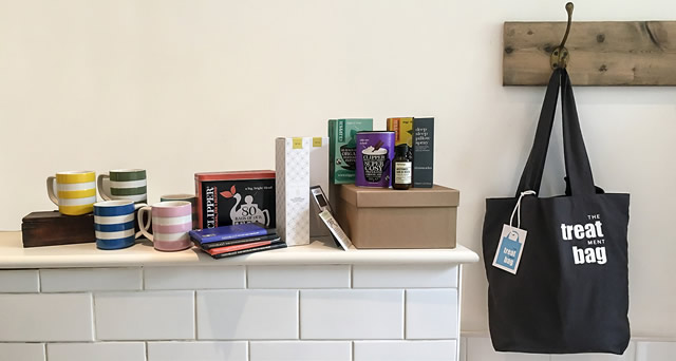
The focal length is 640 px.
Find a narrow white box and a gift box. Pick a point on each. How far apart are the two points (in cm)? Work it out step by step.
Narrow white box: at (293, 189), depth ~ 126.4 cm
Gift box: at (398, 216), depth ~ 124.5 cm
Difference across the image ~ 21.5 cm
Depth difference = 126.4 - 124.5 = 1.9 cm
Distance = sqrt(difference across the image**2 + depth difference**2) = sqrt(21.5**2 + 1.9**2) = 21.6 cm
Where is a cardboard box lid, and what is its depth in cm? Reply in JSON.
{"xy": [399, 196], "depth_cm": 123.4}
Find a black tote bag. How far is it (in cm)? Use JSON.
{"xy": [560, 253], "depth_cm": 156.3}
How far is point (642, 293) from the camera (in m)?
1.711
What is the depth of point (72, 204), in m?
1.294
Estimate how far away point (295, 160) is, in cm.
125.9
